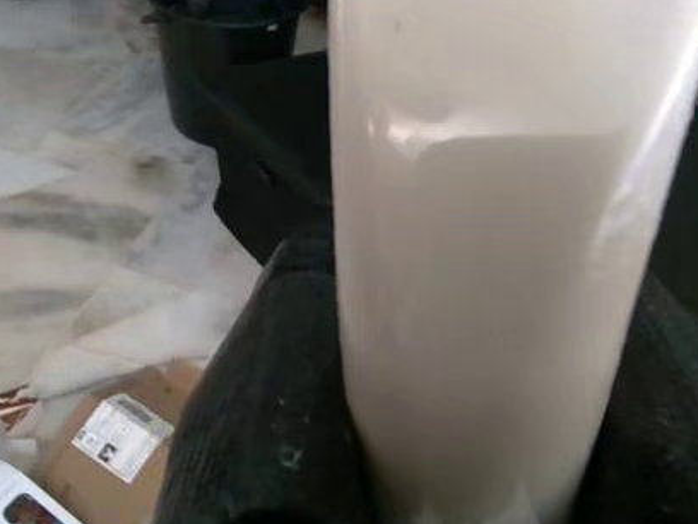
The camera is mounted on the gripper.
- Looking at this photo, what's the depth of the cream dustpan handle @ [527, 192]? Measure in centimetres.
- 7 centimetres.
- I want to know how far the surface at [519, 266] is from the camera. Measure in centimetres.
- 7 centimetres.
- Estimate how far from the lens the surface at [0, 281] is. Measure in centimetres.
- 100 centimetres.
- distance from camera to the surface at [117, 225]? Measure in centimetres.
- 111 centimetres.
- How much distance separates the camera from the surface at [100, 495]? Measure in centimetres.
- 78 centimetres.
